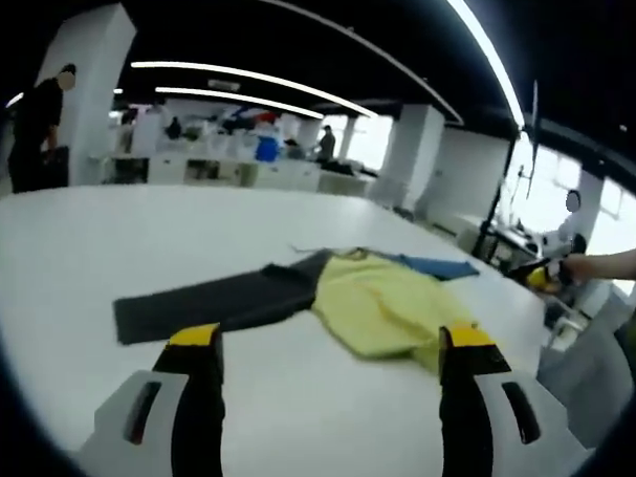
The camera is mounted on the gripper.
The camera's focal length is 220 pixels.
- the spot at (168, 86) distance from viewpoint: 356.8 cm
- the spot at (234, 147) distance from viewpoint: 212.3 cm
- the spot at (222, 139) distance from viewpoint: 201.9 cm
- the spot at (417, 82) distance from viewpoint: 264.0 cm
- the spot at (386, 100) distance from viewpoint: 397.8 cm
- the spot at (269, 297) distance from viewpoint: 34.5 cm
